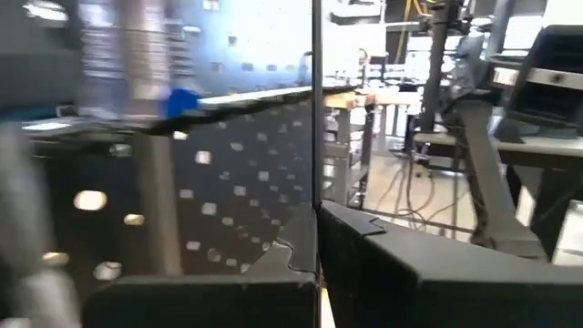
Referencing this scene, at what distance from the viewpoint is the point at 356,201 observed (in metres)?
2.585

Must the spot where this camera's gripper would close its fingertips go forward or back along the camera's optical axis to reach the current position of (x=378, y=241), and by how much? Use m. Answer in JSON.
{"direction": "back", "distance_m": 0.052}

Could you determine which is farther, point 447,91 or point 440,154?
point 440,154

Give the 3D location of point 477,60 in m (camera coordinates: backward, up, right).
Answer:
(-0.440, 0.160, 0.277)

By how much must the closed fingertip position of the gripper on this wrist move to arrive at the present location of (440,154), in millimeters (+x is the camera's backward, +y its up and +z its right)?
(-753, 56, 420)

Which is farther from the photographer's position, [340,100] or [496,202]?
[340,100]

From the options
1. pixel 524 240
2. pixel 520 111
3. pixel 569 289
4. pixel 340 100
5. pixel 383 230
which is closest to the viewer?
pixel 569 289

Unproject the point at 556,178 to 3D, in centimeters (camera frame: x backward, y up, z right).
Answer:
(-79.9, -3.0, 71.8)

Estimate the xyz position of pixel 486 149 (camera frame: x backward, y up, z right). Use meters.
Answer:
(-0.455, 0.027, 0.300)

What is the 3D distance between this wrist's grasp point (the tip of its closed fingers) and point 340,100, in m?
1.780

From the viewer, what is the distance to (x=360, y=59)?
2.001m

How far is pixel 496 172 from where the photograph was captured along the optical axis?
44.2 centimetres

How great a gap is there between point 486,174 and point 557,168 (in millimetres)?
541

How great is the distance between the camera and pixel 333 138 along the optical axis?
204.5 centimetres

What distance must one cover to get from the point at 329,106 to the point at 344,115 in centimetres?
16.0

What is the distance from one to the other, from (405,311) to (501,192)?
18.99 inches

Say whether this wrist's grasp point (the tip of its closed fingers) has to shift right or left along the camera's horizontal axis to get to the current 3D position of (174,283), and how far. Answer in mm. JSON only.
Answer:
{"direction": "left", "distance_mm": 24}

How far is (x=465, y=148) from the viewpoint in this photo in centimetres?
46.7

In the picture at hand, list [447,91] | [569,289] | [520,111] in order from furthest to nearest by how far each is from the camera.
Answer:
[447,91]
[520,111]
[569,289]

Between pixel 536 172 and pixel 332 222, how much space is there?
3.417 ft

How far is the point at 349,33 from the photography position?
186.1cm

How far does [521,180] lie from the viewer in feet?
3.227

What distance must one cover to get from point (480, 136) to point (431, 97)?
1.629ft

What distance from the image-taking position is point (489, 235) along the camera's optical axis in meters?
0.401

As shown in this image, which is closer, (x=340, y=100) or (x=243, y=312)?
(x=243, y=312)

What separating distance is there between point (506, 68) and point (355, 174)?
2.075m

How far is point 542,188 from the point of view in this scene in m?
0.823
